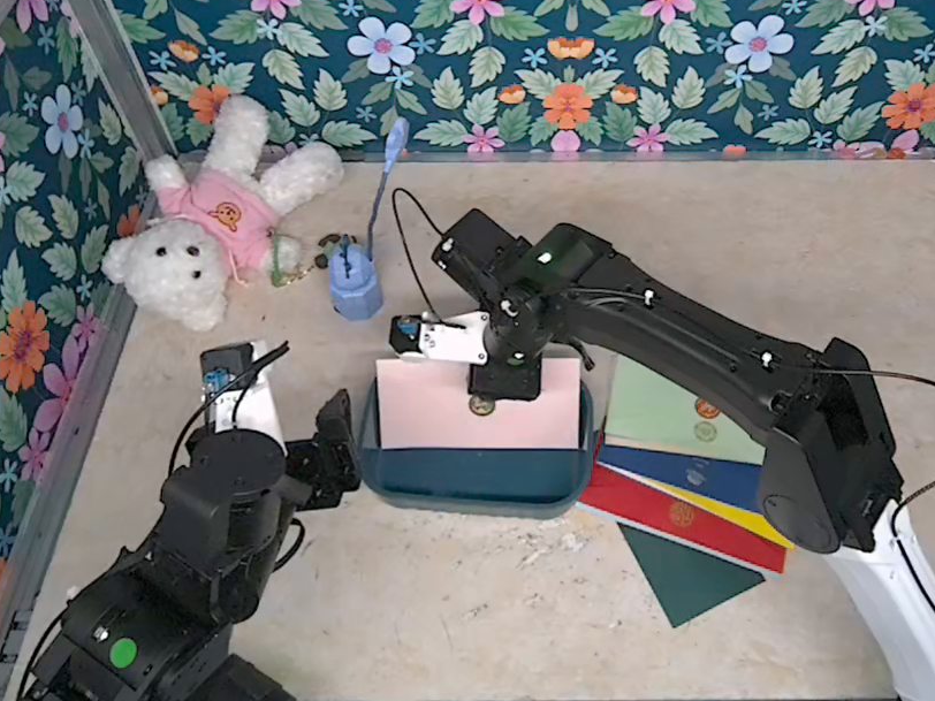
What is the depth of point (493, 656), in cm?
81.3
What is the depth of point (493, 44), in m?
1.12
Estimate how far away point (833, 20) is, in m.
1.09
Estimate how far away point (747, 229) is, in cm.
114.6
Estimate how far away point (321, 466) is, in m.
0.63
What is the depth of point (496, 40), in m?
1.11
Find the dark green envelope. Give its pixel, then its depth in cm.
(684, 581), 85.6 cm
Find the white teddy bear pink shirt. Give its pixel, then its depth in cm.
(215, 228), 104.2 cm
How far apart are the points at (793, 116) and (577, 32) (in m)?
0.35
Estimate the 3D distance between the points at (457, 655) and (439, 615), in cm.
4.1
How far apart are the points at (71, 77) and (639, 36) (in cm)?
71.7
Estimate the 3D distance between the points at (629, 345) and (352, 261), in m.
0.47
